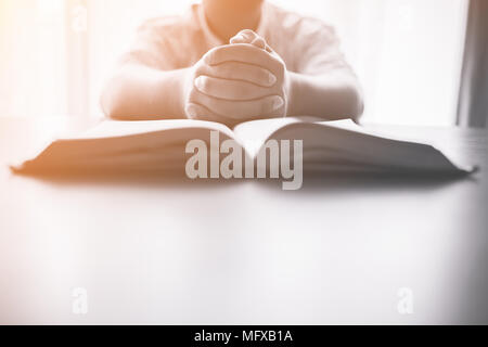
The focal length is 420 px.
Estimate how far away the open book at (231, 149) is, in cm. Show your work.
Edge pixels: (11, 166), (478, 169)
Physical size ~ 36.5 cm
Apparent size = sqrt((478 - 11)**2 + (169 - 166)**2) = 467 px
Depth = focal length * physical size / apparent size = 420 * 36.5 / 467 = 32.8 cm
